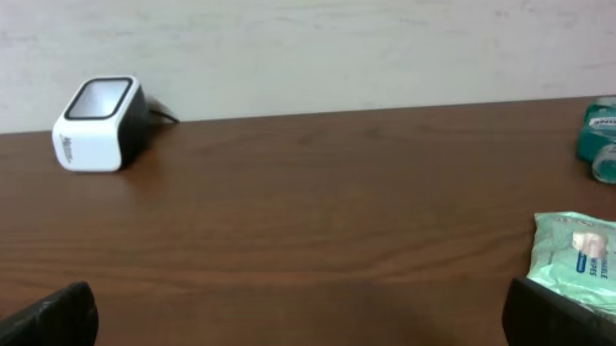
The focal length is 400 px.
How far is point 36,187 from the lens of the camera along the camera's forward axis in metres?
0.472

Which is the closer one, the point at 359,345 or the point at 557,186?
the point at 359,345

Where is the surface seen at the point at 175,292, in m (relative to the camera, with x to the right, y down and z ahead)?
(-0.108, 0.098, 0.323)

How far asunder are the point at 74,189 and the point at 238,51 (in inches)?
11.18

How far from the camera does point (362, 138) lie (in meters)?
0.542

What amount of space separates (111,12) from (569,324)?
61.5 cm

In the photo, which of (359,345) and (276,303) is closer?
(359,345)

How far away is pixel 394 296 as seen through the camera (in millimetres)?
310

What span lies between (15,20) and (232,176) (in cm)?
38.9

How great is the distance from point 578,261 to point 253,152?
14.36 inches

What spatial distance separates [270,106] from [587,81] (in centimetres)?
48.2

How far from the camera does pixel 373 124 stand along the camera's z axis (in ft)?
1.883

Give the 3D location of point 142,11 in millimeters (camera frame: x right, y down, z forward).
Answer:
(-227, -222, 539)

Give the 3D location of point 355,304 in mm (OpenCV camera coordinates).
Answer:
(36, 100, 304)

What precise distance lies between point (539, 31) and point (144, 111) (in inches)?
22.45

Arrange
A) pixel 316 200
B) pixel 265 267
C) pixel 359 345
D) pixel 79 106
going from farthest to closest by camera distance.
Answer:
pixel 79 106
pixel 316 200
pixel 265 267
pixel 359 345

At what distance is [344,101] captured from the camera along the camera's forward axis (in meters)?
0.615

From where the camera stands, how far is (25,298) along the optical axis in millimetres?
323

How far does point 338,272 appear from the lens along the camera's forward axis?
0.334 metres

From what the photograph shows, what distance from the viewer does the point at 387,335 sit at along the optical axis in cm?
28.1

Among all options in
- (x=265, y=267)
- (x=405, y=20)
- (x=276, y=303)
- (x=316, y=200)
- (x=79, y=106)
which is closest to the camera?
(x=276, y=303)

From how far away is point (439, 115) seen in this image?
0.592 metres

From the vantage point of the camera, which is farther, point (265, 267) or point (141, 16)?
point (141, 16)
